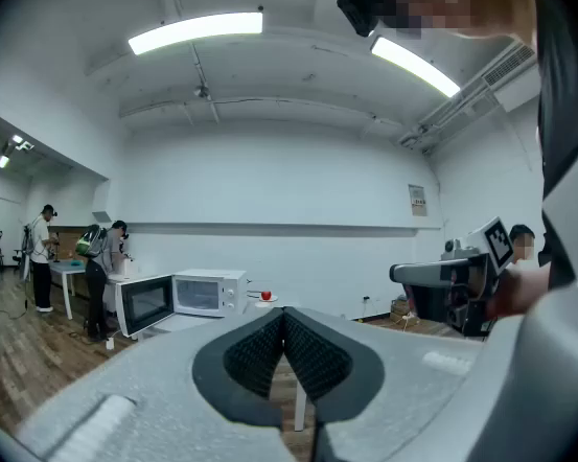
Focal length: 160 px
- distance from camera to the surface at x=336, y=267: 217.8 cm
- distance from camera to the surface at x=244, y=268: 201.7 cm
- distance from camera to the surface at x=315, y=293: 210.8 cm
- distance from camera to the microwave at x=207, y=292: 89.1 cm
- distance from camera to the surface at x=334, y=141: 225.8 cm
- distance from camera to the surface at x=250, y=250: 205.1 cm
